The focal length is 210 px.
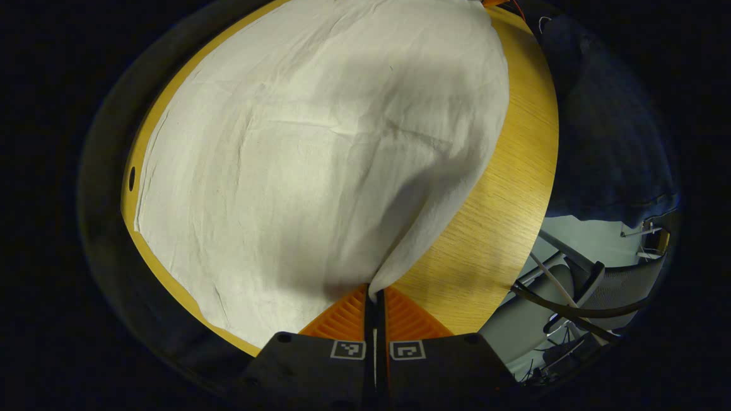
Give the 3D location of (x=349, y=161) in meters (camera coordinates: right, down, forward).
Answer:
(-0.010, -0.030, 0.118)

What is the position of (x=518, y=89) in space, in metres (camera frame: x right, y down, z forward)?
(0.115, -0.101, 0.095)

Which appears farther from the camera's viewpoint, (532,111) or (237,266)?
(237,266)

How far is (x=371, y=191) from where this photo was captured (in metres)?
0.118

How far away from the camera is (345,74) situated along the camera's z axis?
112mm

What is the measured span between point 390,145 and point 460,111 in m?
0.055

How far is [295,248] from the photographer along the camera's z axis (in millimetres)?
128

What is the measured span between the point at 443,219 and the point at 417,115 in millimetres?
75

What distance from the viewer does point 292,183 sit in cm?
12.3

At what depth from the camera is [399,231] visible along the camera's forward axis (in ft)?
0.396

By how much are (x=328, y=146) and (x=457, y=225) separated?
0.098 metres

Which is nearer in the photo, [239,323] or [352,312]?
[352,312]

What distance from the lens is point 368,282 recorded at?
0.128 meters

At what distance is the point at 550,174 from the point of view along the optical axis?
10.0cm

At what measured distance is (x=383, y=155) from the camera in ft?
0.377

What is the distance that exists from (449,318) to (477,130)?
155 millimetres
